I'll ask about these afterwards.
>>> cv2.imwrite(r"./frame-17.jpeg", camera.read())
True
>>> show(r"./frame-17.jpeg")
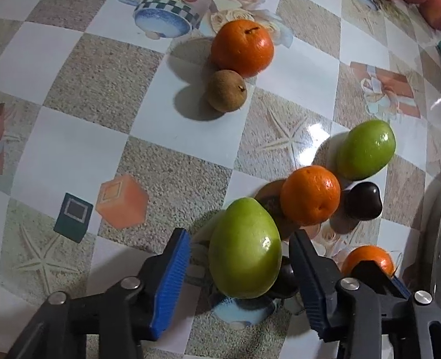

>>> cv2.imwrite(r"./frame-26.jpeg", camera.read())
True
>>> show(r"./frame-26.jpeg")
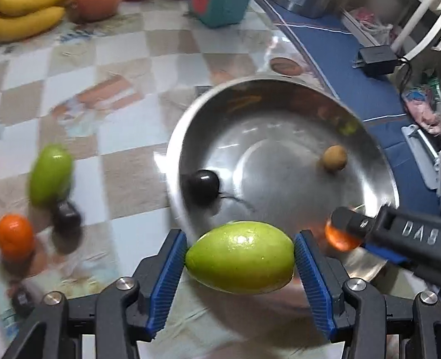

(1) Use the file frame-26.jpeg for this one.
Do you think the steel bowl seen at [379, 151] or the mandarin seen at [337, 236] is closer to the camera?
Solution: mandarin
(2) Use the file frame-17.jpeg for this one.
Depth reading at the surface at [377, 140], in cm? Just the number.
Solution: 14.8
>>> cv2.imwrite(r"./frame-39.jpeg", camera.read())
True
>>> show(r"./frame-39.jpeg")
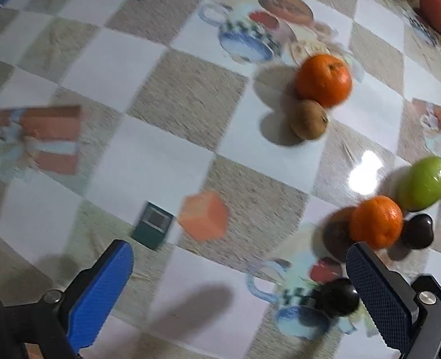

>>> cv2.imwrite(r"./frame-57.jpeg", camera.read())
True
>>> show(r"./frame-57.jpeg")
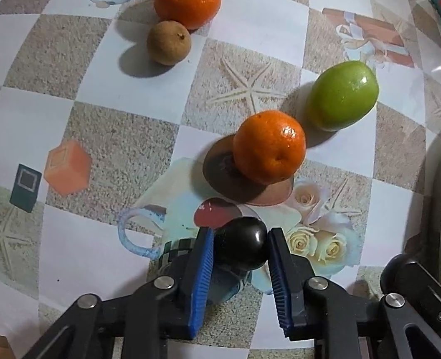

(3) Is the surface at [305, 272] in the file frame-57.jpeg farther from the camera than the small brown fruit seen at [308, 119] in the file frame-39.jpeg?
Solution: No.
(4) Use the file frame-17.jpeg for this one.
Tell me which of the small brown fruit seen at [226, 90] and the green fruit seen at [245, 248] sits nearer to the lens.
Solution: green fruit
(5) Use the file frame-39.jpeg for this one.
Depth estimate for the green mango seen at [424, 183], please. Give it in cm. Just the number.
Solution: 14.0
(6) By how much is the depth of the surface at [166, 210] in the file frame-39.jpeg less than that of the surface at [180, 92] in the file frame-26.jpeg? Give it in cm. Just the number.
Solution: 11.1
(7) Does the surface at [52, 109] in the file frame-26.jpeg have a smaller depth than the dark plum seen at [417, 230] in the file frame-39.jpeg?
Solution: No.
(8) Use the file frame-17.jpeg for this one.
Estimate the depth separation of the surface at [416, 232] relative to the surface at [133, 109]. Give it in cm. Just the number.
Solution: 4.4
